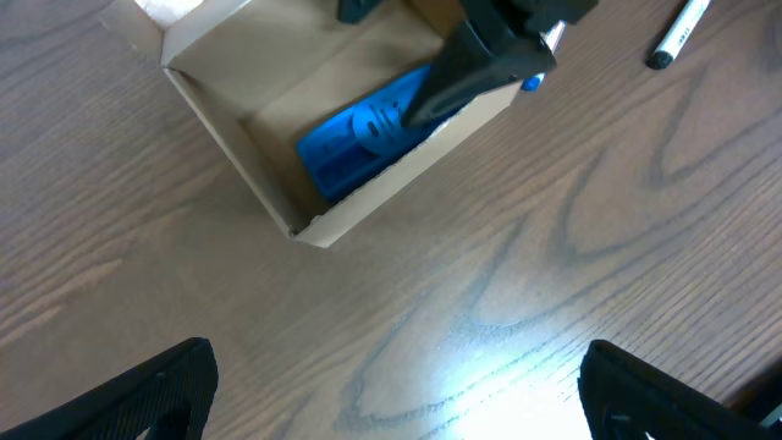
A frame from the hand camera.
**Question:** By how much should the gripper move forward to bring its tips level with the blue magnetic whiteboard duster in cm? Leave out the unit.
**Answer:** 22.6

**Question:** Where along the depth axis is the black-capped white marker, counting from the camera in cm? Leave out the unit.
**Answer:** 31.1

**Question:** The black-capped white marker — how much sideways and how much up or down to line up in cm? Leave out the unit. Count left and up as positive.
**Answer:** -22.1, 6.1

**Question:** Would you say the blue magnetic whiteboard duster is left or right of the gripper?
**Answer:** left

